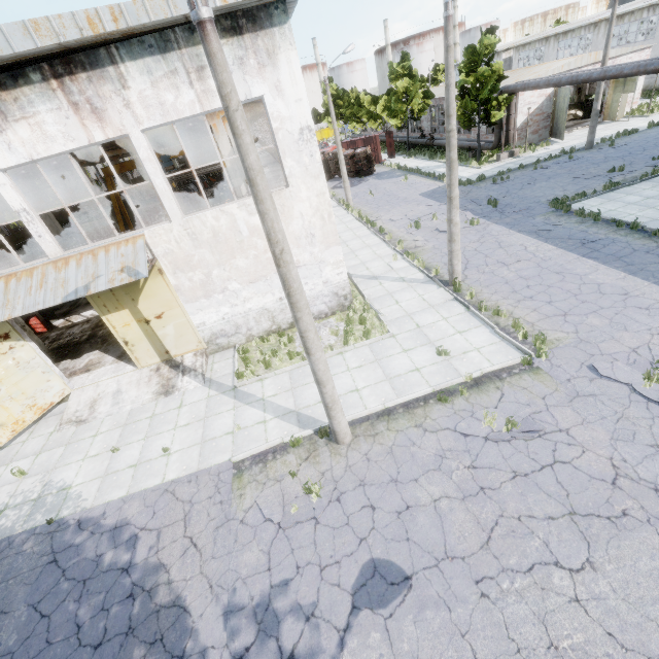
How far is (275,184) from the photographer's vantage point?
18172 mm

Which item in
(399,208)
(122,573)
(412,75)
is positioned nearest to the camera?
(122,573)

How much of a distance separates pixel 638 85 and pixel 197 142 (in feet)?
131

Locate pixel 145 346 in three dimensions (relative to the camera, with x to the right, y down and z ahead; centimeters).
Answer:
(-729, 67, 1306)

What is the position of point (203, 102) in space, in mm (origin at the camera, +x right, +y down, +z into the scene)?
(-3670, -6605, 9586)

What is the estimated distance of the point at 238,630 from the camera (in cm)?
602

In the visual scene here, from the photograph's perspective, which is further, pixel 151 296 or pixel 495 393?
pixel 151 296

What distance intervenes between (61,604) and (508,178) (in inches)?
1186

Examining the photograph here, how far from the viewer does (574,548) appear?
5.86 metres

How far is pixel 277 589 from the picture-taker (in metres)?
6.41

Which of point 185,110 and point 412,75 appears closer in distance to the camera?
point 185,110

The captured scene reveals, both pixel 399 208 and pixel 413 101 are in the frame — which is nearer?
pixel 399 208

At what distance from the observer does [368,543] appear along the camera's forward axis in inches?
264

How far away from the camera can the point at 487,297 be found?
12.6m

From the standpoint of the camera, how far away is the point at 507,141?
93.0ft

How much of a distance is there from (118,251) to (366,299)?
30.6ft

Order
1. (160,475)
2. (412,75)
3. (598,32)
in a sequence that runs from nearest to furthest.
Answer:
(160,475) < (412,75) < (598,32)

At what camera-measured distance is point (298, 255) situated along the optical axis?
12.5 metres

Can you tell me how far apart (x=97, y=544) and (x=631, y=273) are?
60.3ft

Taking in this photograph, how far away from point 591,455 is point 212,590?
27.5 feet

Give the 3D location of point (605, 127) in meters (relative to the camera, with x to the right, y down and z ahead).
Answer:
(24.70, -18.08, 29.44)

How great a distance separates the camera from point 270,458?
8.93 meters

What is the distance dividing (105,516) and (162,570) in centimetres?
270
